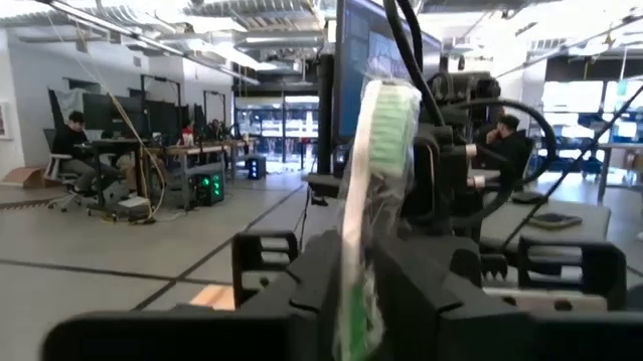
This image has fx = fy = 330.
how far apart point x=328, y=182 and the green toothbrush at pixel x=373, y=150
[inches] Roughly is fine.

The distance is about 35 inches.

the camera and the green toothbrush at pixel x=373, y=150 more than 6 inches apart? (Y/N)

N

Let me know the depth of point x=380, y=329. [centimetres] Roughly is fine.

Looks like 10 centimetres.

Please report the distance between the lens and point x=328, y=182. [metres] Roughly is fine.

I'd say 0.99 metres.

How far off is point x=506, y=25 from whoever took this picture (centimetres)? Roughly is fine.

Around 472 centimetres.

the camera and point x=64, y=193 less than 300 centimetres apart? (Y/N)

N

